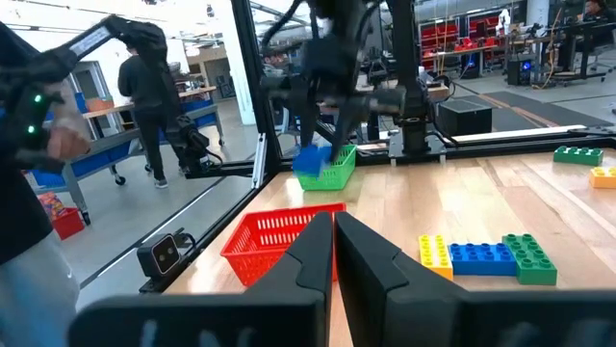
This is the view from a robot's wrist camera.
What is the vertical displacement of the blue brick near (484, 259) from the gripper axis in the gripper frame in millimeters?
down 153

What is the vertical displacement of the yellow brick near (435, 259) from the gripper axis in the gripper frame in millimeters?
down 160

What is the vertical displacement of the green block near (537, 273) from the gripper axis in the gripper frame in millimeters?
down 150

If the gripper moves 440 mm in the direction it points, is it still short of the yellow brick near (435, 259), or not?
No.

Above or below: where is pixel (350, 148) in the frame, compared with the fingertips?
Above.

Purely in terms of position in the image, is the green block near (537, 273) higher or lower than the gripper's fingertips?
Lower.

